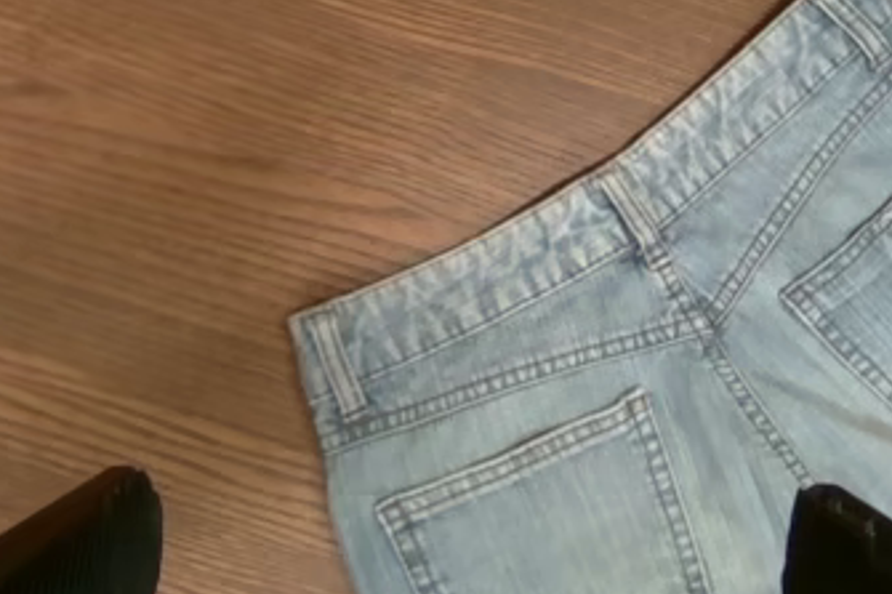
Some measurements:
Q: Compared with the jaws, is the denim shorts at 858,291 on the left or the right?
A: Right, I think.
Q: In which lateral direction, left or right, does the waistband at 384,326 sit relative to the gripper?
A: Left, that's it.
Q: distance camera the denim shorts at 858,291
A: Somewhere near 17.0 inches.
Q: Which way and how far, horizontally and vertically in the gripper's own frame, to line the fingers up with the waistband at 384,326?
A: You'd move 1.8 inches left and 6.1 inches down.
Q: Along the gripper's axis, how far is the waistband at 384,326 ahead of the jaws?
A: About 10.7 inches, forward only.
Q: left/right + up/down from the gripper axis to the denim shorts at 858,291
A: Go 7.4 inches right and 6.1 inches down.
